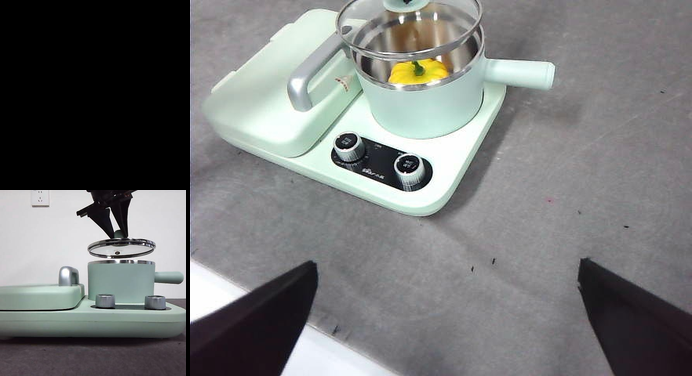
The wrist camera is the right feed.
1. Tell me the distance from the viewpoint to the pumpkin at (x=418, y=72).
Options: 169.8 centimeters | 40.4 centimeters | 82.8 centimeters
40.4 centimeters
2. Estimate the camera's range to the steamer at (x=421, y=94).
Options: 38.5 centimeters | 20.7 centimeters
38.5 centimeters
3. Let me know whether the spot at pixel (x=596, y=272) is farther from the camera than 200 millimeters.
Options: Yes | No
No
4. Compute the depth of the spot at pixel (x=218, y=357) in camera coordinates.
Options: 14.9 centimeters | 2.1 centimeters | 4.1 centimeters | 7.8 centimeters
7.8 centimeters
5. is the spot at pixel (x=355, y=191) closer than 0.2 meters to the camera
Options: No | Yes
No
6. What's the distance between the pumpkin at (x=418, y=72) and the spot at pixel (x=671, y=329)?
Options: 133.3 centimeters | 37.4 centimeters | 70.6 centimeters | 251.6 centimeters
37.4 centimeters
